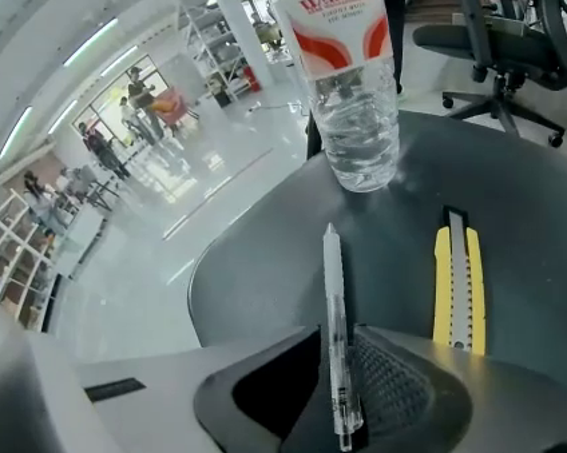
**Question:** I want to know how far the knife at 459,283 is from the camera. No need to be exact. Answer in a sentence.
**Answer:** The knife at 459,283 lies at roughly 3 in from the camera.

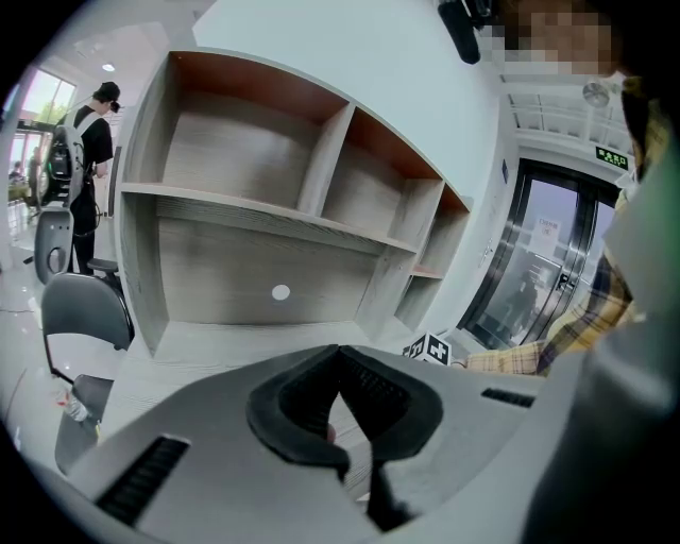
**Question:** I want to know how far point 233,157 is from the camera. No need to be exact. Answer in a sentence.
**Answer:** Point 233,157 lies at roughly 10 in from the camera.

